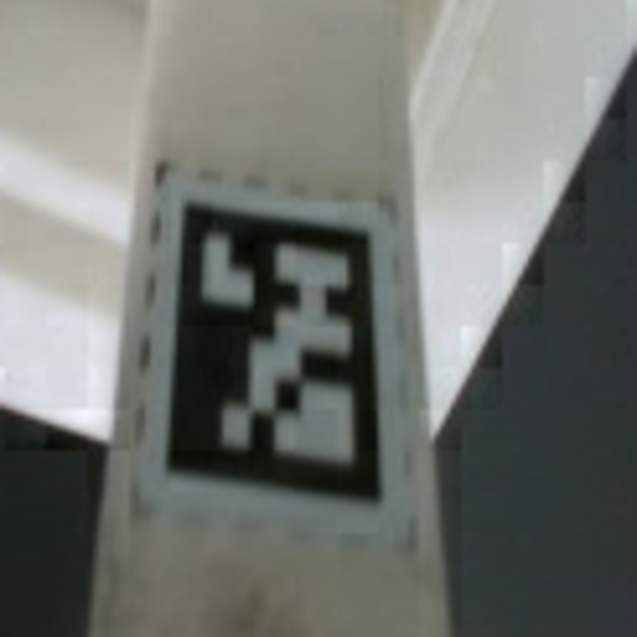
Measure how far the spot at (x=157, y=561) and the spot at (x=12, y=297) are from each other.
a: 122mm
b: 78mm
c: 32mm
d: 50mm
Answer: b
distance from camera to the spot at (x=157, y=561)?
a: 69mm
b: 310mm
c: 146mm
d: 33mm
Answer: a
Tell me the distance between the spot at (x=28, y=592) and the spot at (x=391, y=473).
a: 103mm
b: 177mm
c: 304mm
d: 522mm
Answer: b
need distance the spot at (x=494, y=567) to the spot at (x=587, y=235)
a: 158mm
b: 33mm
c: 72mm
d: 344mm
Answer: c
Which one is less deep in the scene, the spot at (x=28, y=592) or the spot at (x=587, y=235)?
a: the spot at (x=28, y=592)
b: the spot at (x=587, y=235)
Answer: b
